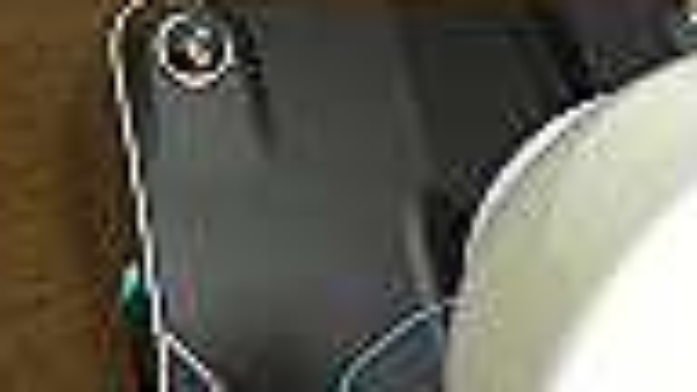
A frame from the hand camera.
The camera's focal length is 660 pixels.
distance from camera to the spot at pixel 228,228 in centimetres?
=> 44.9 centimetres
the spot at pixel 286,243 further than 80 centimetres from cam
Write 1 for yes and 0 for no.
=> 0
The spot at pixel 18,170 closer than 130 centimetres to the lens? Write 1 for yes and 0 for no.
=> 1
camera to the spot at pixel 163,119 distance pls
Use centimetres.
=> 45.4 centimetres
